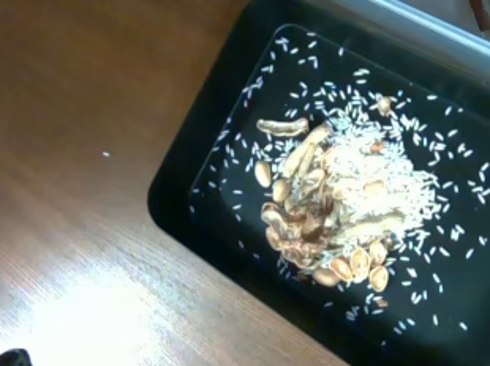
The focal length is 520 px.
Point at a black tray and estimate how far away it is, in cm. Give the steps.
Location: (449, 365)
Endpoints: (299, 325), (461, 77)
Size in pixels = √((461 - 299)² + (325 - 77)²) = 296 px
True size ≈ 20.1 cm
Depth = focal length × true size / size in pixels = 520 × 20.1 / 296 = 35.3 cm
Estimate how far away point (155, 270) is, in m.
0.421
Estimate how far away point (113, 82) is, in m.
0.441
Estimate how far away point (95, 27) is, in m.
0.449
